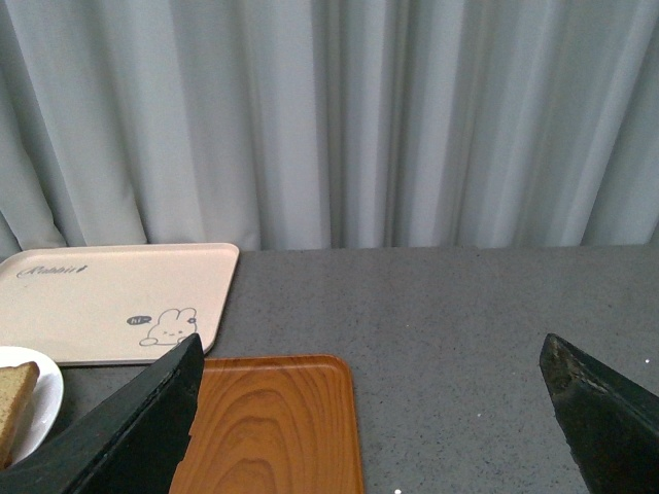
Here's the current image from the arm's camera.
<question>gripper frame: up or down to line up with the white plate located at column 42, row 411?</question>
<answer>down</answer>
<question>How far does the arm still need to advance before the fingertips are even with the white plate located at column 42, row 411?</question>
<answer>19.2 centimetres</answer>
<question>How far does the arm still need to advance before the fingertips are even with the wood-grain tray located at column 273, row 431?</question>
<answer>18.2 centimetres</answer>
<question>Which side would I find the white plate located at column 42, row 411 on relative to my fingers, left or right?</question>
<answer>left</answer>
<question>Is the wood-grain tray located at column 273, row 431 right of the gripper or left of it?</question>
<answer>left</answer>
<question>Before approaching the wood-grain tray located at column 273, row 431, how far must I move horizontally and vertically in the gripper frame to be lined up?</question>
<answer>6.4 centimetres to the left / 28.3 centimetres down</answer>
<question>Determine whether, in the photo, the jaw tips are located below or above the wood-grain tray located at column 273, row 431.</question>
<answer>above</answer>
